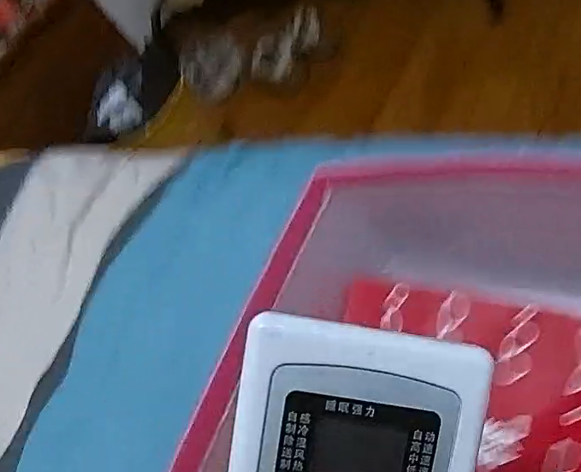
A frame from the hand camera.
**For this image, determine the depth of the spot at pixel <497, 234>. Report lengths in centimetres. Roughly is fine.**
30 cm

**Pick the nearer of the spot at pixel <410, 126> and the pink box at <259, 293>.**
the pink box at <259, 293>

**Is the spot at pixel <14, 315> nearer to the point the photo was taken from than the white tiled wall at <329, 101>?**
not visible

